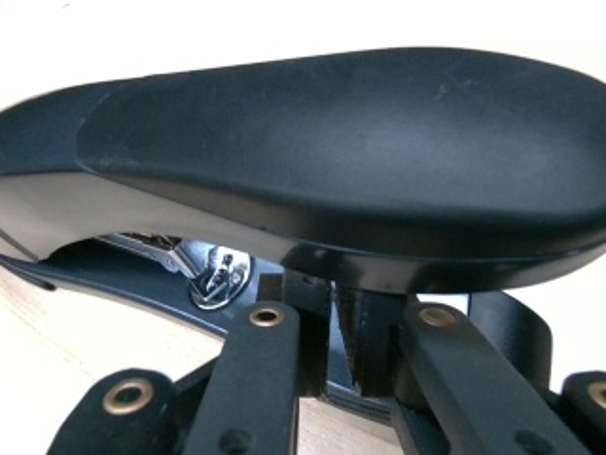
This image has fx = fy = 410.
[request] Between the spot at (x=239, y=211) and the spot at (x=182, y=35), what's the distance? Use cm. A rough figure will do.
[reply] Around 27 cm.
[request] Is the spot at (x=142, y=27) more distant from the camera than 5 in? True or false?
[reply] true
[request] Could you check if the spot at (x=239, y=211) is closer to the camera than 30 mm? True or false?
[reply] false
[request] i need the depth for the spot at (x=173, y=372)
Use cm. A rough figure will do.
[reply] 15 cm, roughly.
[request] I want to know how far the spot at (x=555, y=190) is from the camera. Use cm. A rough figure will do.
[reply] Estimated at 5 cm.
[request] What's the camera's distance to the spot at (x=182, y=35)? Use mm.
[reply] About 283 mm.
